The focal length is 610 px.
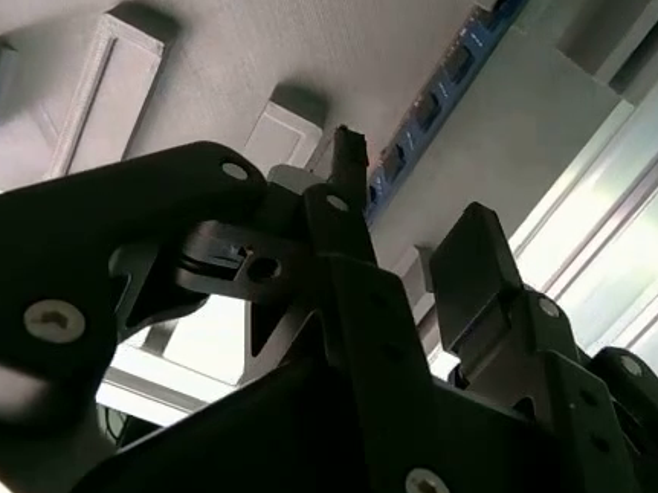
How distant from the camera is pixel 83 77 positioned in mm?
166

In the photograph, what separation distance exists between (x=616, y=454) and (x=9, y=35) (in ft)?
0.589

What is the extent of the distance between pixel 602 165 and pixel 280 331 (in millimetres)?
133

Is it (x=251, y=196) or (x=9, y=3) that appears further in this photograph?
(x=9, y=3)

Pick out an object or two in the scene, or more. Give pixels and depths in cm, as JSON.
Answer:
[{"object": "ram", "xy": [487, 25], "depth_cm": 14.6}]

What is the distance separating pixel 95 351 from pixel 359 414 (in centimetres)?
3.1

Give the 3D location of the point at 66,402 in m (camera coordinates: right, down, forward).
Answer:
(-0.029, 0.017, 0.068)

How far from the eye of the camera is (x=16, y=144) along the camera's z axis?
18.8 cm

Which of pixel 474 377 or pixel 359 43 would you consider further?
pixel 359 43

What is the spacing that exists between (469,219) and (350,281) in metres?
0.069

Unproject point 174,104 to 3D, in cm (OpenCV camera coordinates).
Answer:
(-4.5, -4.2, 17.9)

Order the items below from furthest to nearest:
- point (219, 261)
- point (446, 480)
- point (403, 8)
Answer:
point (403, 8)
point (219, 261)
point (446, 480)

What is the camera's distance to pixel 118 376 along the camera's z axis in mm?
248

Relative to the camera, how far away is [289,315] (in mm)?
108

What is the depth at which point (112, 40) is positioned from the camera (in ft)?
0.522

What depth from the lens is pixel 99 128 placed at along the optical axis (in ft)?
0.574

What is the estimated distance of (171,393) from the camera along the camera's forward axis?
0.829ft

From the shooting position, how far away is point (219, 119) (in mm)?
181
